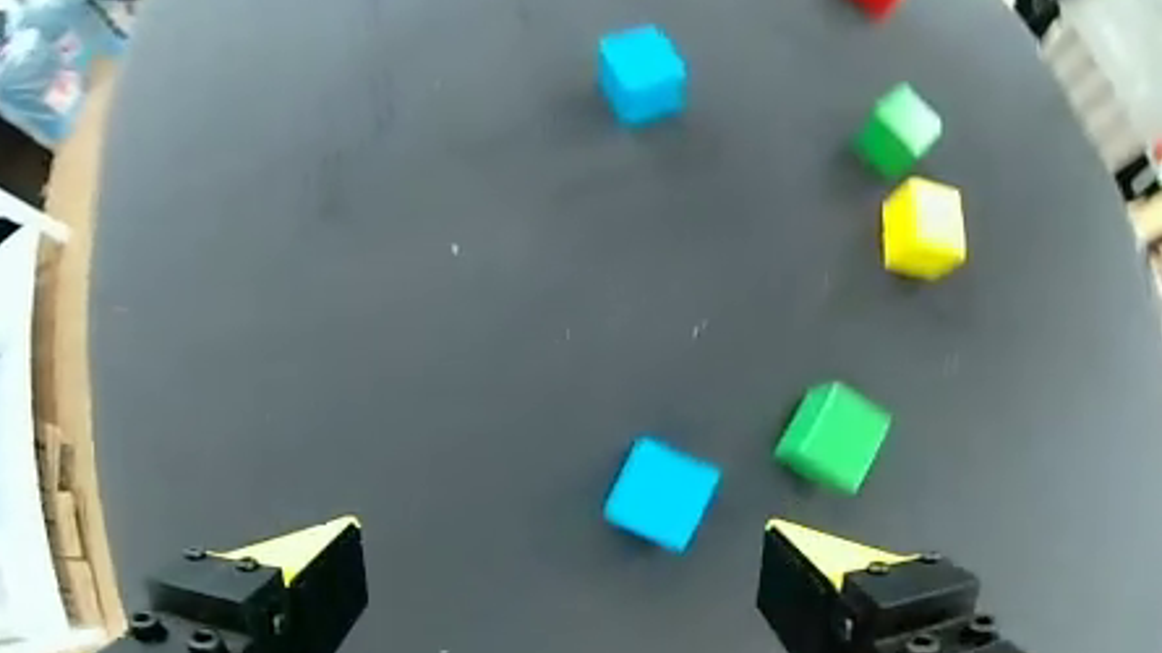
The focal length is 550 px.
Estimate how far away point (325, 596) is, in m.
0.085
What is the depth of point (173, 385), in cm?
23.2
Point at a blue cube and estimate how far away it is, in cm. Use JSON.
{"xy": [661, 494], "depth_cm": 18.2}
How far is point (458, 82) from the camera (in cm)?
25.9
